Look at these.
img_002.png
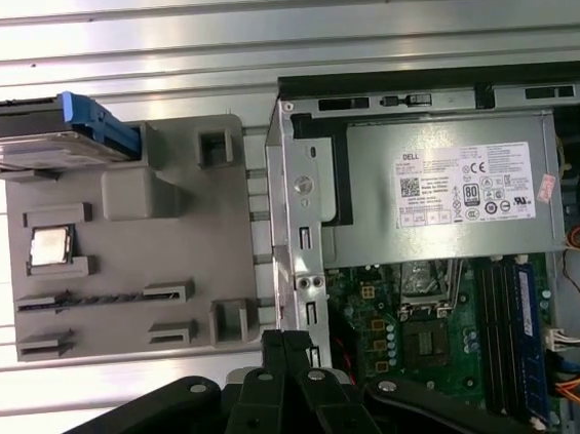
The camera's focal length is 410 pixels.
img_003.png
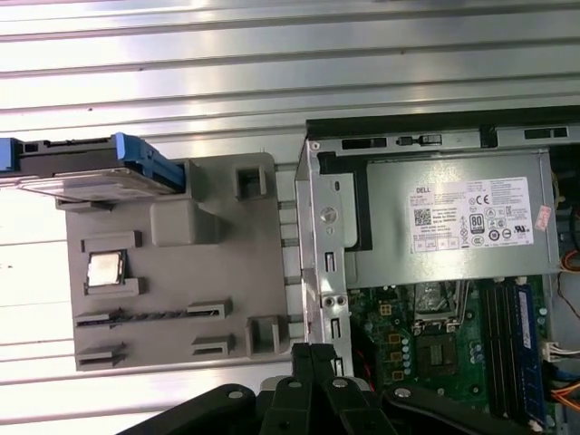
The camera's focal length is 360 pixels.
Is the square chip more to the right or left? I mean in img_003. Right
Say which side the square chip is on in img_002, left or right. Right
